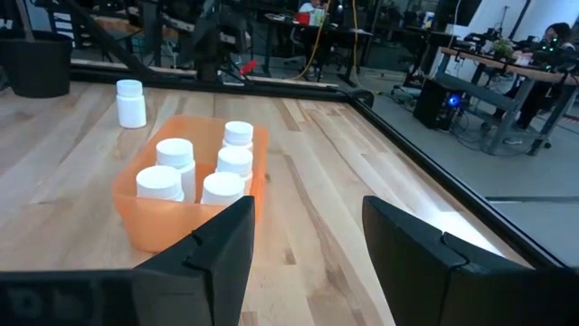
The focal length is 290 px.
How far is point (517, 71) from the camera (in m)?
2.331
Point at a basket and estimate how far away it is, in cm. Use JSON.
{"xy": [159, 221], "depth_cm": 23.9}
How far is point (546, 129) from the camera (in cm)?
272.2
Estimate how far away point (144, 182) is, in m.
0.237
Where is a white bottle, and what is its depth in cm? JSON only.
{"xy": [131, 108], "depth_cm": 46.0}
